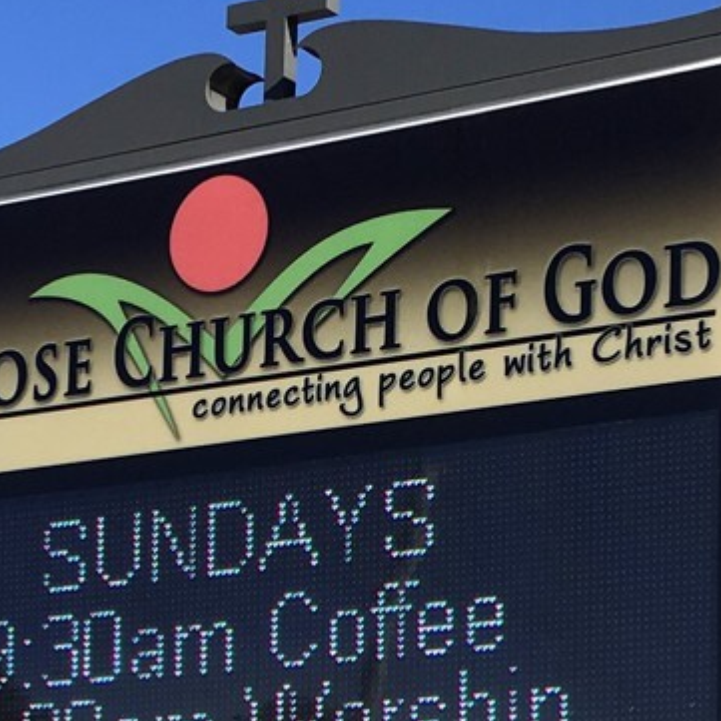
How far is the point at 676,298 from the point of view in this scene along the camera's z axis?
1149 cm

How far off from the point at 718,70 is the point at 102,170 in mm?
3392

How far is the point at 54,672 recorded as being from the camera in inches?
503

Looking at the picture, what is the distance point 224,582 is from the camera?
40.6 ft

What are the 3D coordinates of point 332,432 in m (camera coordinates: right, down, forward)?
(-0.13, 0.33, 12.34)

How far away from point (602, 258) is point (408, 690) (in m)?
2.04

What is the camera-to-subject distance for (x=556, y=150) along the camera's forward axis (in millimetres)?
12046

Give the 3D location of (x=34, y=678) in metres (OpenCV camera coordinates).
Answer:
(-1.55, 1.51, 12.85)

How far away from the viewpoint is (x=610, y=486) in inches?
448

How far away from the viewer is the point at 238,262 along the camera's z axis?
1288cm

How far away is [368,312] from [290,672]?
168cm

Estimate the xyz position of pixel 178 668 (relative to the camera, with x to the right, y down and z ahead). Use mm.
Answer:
(-834, 1412, 12401)

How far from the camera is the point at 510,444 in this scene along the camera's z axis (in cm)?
1175

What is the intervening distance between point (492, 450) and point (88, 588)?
221 centimetres

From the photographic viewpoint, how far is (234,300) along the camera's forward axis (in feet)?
42.2

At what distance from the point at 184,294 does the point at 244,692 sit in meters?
2.02

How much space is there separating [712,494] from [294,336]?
7.90 feet

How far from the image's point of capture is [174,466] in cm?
1278
